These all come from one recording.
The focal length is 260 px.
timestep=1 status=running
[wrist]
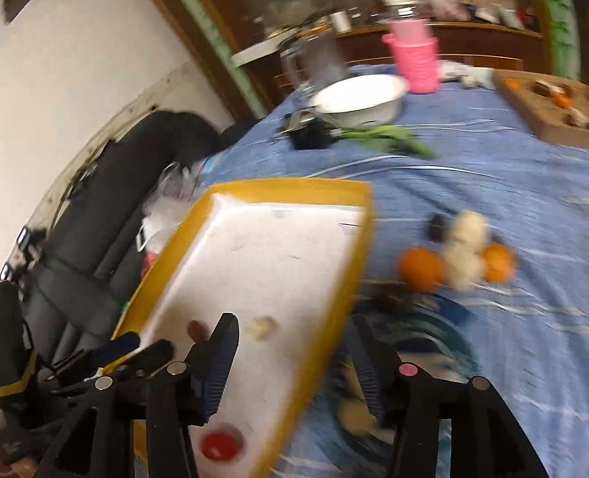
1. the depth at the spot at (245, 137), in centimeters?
48.2
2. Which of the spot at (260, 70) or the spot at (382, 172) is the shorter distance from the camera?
spot at (382, 172)
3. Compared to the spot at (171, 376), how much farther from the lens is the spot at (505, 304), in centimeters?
7.8
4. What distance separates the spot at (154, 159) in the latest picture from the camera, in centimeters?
93.2
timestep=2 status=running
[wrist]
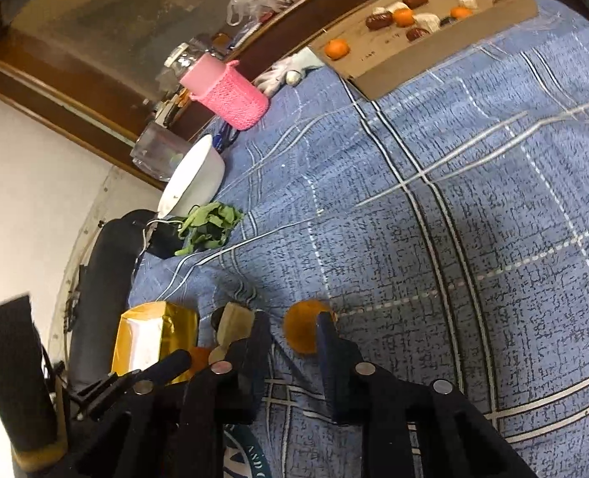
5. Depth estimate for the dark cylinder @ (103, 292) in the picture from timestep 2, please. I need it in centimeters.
89.8
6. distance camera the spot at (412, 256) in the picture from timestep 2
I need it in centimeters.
13.4
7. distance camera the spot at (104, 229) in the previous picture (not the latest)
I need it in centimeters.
77.6
